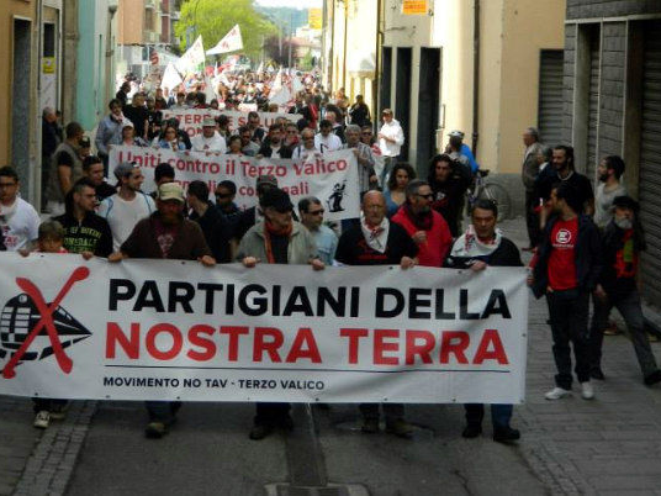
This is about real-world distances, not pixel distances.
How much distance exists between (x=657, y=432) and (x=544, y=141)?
1564 cm

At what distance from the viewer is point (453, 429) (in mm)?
11132

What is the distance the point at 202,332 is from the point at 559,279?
3015mm

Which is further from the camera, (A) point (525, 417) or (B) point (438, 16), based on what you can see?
(B) point (438, 16)

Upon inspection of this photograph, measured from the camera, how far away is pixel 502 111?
86.7 ft

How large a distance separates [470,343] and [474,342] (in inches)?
1.0

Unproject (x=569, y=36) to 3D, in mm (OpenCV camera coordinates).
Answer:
(2954, -2620, 20199)

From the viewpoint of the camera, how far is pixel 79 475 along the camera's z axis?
9.72 m

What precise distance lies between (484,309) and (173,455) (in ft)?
7.21

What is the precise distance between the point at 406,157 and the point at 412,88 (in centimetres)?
202

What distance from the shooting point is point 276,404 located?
10.9 metres

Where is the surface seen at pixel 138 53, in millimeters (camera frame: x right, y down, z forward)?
(-8883, -9002, 74851)

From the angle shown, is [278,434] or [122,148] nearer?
[278,434]

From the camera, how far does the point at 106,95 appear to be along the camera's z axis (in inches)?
1683

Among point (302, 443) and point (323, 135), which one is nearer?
point (302, 443)

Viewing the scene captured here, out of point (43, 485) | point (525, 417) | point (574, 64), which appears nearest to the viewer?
point (43, 485)

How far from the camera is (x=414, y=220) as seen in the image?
1182 cm

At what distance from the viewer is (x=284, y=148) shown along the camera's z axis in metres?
22.3

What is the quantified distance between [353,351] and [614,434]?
1984mm

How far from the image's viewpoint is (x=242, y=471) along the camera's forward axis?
32.5 ft

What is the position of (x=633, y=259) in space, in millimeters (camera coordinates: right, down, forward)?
(2400, 93, 12956)

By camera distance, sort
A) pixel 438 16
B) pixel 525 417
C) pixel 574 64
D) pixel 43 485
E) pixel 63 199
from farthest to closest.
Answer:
pixel 438 16
pixel 574 64
pixel 63 199
pixel 525 417
pixel 43 485

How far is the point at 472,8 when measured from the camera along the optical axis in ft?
91.6
